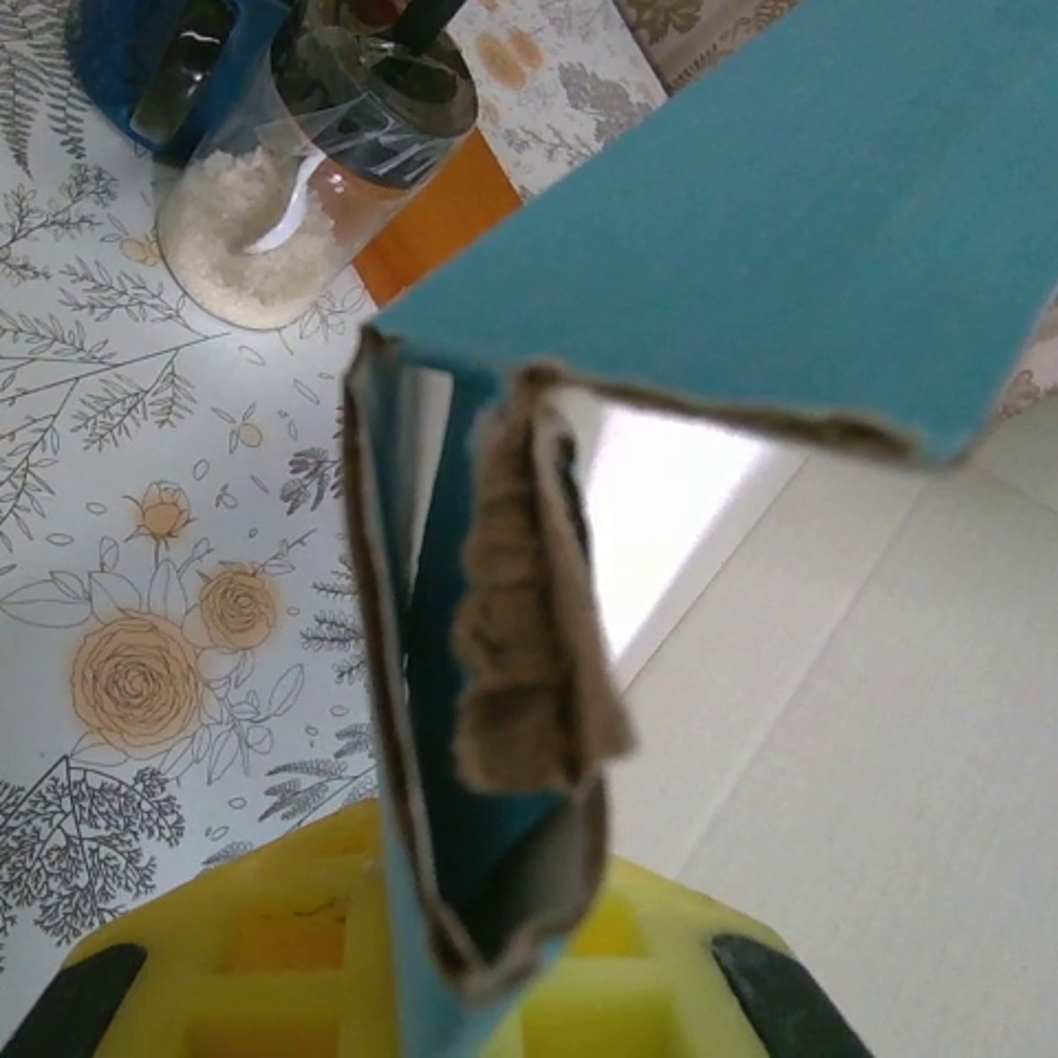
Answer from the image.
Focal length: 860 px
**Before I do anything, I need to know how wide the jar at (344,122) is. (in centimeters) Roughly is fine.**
6 centimeters.

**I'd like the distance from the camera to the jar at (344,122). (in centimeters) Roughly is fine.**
24 centimeters.

